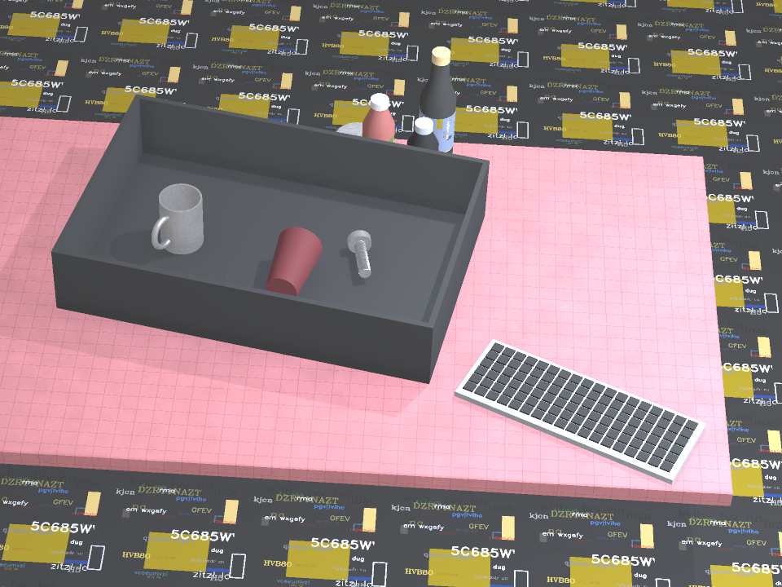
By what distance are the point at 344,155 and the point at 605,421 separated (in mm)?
660

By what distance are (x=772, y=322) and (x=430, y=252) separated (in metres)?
1.270

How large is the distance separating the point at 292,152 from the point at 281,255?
251 millimetres

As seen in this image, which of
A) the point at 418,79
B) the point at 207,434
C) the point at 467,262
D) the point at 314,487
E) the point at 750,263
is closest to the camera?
the point at 207,434

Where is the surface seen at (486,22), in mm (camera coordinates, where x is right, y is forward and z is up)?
(231, 5284, 655)

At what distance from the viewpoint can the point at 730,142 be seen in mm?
4989

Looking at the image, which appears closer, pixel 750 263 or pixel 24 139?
pixel 24 139

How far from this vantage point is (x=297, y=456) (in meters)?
3.214

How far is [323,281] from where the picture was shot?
11.417 ft

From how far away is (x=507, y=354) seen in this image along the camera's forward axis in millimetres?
3358

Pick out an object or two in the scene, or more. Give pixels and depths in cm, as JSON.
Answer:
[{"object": "bolt", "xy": [360, 249], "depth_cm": 349.7}, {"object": "keyboard", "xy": [581, 411], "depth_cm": 327.6}]

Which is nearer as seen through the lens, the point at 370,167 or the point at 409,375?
the point at 409,375

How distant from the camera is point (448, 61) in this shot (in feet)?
11.650

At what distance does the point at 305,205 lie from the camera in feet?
11.842

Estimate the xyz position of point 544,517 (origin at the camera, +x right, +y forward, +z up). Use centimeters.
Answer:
(29.2, 416.0, -42.6)

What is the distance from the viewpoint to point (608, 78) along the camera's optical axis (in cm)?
514.3

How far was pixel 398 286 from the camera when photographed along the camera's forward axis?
11.411 feet

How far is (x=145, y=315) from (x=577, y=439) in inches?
27.44
